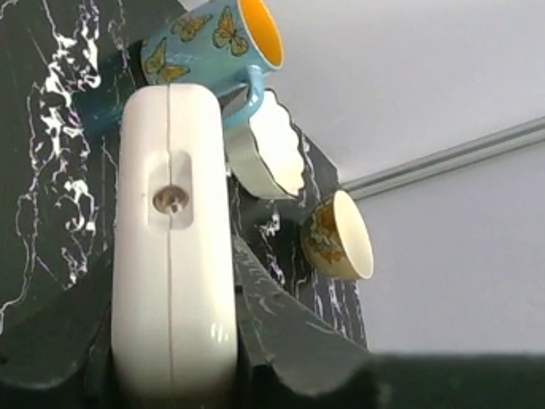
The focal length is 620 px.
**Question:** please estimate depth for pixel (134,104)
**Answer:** 102 mm.

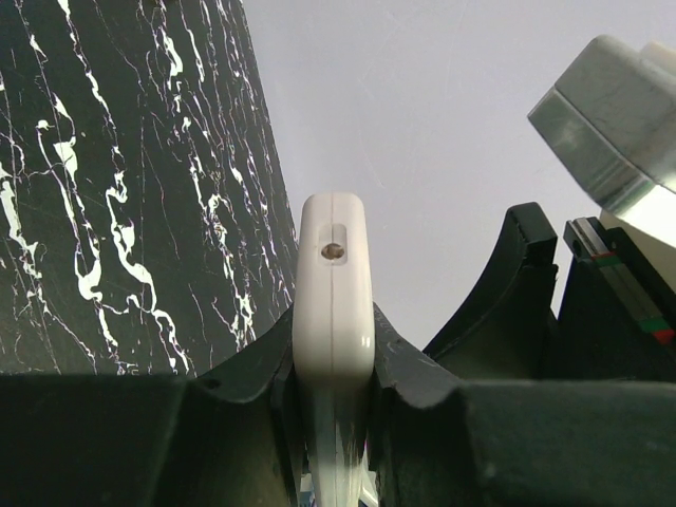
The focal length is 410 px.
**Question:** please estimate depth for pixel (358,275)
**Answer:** 90 mm.

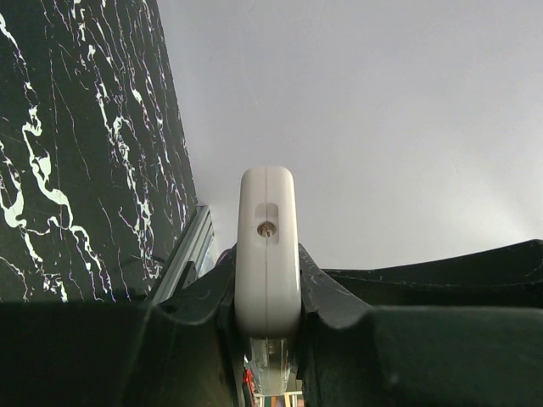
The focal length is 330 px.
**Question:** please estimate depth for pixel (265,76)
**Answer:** 660 mm.

